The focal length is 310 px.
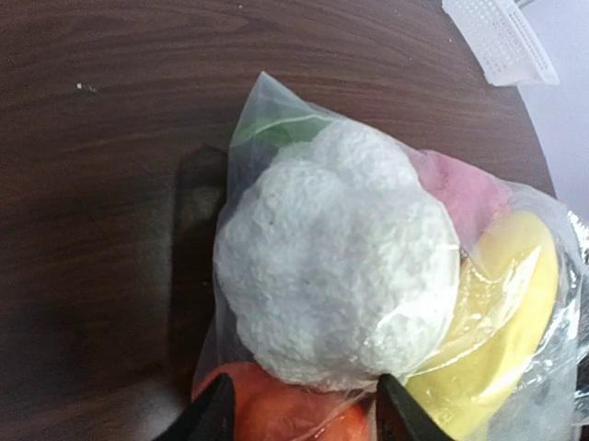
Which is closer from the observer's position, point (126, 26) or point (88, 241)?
point (88, 241)

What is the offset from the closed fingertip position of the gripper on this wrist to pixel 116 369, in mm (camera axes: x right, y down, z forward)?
(-94, 17, 32)

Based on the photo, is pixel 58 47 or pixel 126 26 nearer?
pixel 58 47

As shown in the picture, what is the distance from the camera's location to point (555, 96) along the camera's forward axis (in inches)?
21.24

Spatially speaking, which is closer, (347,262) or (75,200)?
(347,262)

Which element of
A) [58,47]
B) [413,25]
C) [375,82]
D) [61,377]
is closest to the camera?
[61,377]

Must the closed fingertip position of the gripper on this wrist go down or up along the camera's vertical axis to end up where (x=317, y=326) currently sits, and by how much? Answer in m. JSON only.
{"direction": "up", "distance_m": 0.026}

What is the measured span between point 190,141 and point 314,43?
0.151 m

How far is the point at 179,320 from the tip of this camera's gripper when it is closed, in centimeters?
8.5

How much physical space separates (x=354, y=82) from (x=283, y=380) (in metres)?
0.246

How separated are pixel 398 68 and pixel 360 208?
0.279 metres

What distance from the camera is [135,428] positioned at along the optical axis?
12.1 centimetres

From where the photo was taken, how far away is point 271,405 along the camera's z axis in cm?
8.5

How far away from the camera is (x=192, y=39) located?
180 mm

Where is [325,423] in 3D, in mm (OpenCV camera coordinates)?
(7, 58, 80)

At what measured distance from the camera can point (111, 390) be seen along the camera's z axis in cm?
12.1

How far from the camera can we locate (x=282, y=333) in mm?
87

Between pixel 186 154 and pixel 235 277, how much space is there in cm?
10.1

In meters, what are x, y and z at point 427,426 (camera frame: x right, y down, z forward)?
(0.030, 0.047, 0.060)

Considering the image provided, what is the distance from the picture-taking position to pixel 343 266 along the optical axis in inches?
3.22

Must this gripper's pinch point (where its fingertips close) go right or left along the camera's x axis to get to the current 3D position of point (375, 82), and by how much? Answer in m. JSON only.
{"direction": "right", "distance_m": 0.067}

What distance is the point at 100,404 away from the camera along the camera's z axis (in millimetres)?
116

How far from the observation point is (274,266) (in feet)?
0.294

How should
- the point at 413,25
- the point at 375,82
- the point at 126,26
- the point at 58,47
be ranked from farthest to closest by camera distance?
the point at 413,25
the point at 375,82
the point at 126,26
the point at 58,47

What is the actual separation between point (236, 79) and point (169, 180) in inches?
3.44

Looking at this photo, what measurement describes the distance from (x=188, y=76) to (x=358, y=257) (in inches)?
6.56

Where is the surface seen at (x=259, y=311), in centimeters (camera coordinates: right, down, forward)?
(-1.3, 2.5, 9.1)
